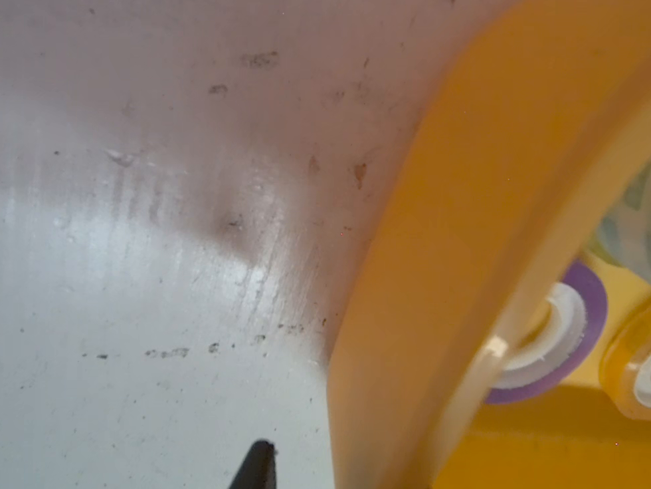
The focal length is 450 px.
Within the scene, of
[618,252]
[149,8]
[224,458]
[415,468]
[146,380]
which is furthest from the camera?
[224,458]

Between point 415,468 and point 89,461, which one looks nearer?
point 415,468

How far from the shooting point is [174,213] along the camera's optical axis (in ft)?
0.359

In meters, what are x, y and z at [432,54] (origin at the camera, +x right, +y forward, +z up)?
(0.025, 0.102, 0.041)

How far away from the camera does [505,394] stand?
0.495ft

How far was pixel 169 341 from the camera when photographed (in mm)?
128

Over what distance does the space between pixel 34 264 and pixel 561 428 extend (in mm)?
189

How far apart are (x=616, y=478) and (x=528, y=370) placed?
7.2 centimetres

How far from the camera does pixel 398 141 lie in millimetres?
111

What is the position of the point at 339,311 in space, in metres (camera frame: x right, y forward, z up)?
(0.004, 0.134, -0.018)

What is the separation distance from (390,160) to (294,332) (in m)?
0.056

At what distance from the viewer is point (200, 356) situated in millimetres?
133

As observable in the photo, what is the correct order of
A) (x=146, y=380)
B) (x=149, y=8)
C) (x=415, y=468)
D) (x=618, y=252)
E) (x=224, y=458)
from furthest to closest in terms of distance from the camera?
(x=224, y=458) → (x=146, y=380) → (x=618, y=252) → (x=149, y=8) → (x=415, y=468)

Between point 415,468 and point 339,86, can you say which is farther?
point 339,86

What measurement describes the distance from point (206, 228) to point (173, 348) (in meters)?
0.039

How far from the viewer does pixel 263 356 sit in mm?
138

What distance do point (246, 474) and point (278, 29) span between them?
83 millimetres

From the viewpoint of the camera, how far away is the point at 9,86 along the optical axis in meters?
0.089

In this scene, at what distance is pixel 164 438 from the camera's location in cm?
14.7

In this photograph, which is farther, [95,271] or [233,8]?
[95,271]

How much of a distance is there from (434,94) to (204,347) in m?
0.091

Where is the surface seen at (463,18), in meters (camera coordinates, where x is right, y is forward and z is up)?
(0.031, 0.099, 0.048)

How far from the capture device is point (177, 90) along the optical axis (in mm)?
96
